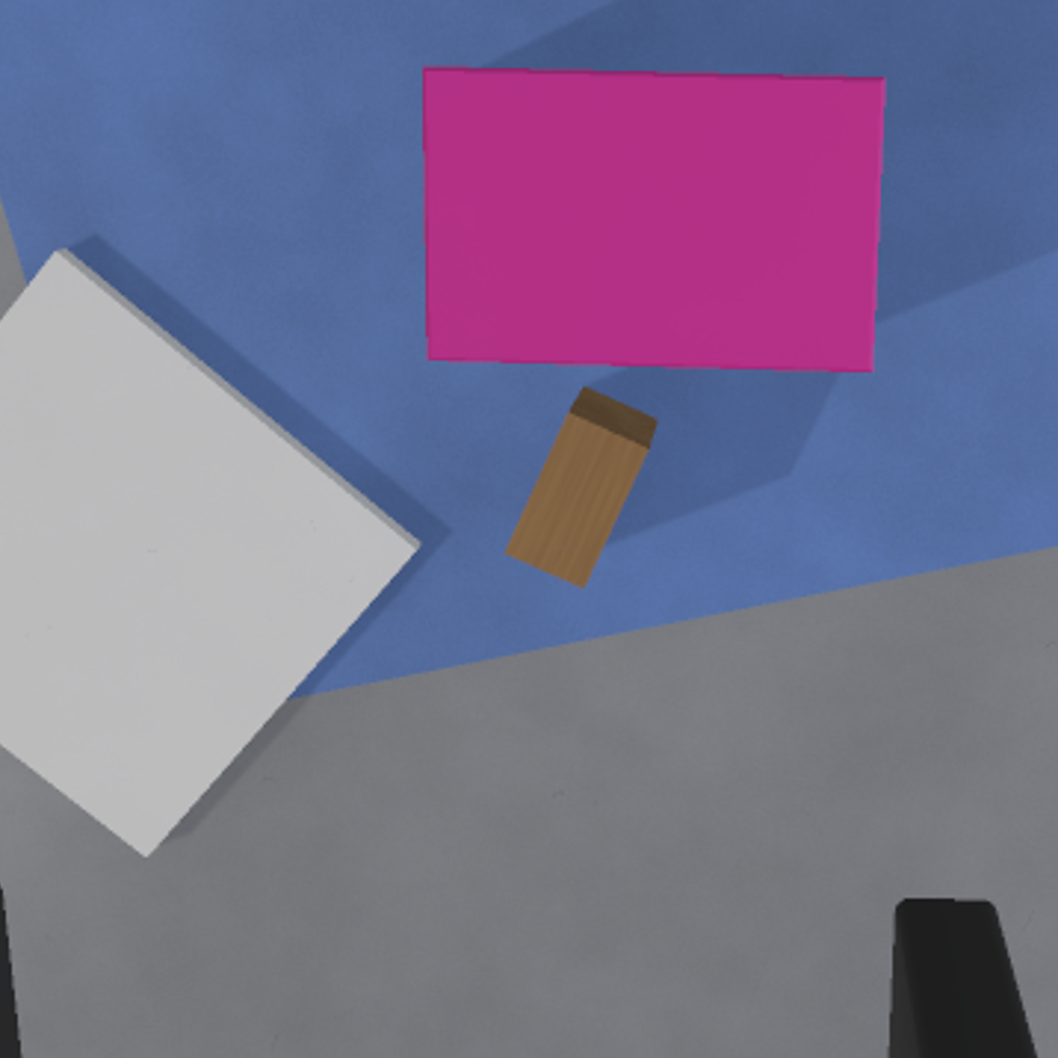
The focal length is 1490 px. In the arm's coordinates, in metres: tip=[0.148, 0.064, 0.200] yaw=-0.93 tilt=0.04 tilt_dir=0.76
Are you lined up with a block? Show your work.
Block: at (583, 486)
Spot straight below the gripper: (618, 502)
Error right in the image ≈ -0.008 m
Error up in the image ≈ 0.003 m
Image right, in the arm's axes = (cos(yaw), sin(yaw)) = (cos(-0.93), sin(-0.93)) = (0.598, -0.802)
Image up, in the arm's axes = (-sin(yaw), cos(yaw)) = (0.802, 0.598)
Move = error right × image right + error up × image up = -0.008 × (0.598, -0.802) + 0.003 × (0.802, 0.598) = (-0.002, 0.008) m
Goal = tip + move = (0.148, 0.064) + (-0.002, 0.008) = (0.146, 0.072) m
Distance to move = √((-0.002)² + 0.008²) = 0.008 m
Lined up (within 0.02 m)? 0.008 < 0.02, so yes
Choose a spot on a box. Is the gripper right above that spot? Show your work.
Box: at (651, 217)
Spot straight below the gripper: (618, 502)
Error right in the image ≈ 0.008 m
Error up in the image ≈ 0.059 m
Image right, in the arm's axes = (cos(yaw), sin(yaw)) = (cos(-0.93), sin(-0.93)) = (0.598, -0.802)
Image up, in the arm's axes = (-sin(yaw), cos(yaw)) = (0.802, 0.598)
Move = error right × image right + error up × image up = 0.008 × (0.598, -0.802) + 0.059 × (0.802, 0.598) = (0.052, 0.029) m
Goal = tip + move = (0.148, 0.064) + (0.052, 0.029) = (0.200, 0.093) m
Distance to move = √(0.052² + 0.029²) = 0.060 m
Lined up (within 0.02 m)? 0.060 ≥ 0.02, so no
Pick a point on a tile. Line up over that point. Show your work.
Tile: at (104, 554)
Spot straight below the gripper: (618, 502)
Error right in the image ≈ -0.117 m
Error up in the image ≈ -0.021 m
Image right, in the arm's axes = (cos(yaw), sin(yaw)) = (cos(-0.93), sin(-0.93)) = (0.598, -0.802)
Image up, in the arm's axes = (-sin(yaw), cos(yaw)) = (0.802, 0.598)
Move = error right × image right + error up × image up = -0.117 × (0.598, -0.802) + (-0.021) × (0.802, 0.598) = (-0.087, 0.081) m
Goal = tip + move = (0.148, 0.064) + (-0.087, 0.081) = (0.061, 0.145) m
Distance to move = √((-0.087)² + 0.081²) = 0.119 m
Lined up before moving (within 0.02 m)? 0.119 ≥ 0.02, so no
